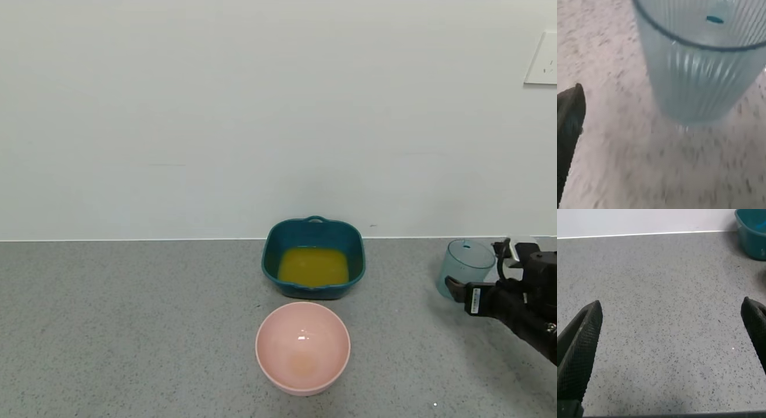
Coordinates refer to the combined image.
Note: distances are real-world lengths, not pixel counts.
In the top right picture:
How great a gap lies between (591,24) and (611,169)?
0.431 feet

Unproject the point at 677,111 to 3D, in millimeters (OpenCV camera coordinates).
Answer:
(12, 5, 200)

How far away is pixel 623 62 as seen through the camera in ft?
0.784

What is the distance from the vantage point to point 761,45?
0.117 metres

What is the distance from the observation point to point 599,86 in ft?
0.753

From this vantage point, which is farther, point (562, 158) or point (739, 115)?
point (739, 115)

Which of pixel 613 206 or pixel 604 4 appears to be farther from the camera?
pixel 604 4

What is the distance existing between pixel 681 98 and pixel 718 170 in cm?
6.5

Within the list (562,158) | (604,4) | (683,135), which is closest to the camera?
(562,158)

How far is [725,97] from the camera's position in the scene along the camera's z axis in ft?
0.548

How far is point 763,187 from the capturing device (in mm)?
197

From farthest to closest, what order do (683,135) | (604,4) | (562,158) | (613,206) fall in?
1. (604,4)
2. (683,135)
3. (613,206)
4. (562,158)

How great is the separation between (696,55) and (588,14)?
172 millimetres

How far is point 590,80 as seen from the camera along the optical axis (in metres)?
0.232

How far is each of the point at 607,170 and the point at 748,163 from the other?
10.2cm

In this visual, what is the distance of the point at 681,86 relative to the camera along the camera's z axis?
0.155m

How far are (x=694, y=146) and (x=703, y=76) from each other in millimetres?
86

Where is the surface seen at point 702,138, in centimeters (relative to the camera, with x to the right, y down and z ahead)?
(3.1, 2.5, 21.2)

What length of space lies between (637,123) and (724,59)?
0.363 feet

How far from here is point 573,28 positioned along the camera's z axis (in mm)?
253

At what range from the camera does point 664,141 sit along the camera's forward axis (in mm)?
211

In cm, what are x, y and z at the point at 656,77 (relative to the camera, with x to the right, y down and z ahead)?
(-0.3, -1.6, 16.7)

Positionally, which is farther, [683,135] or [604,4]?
[604,4]
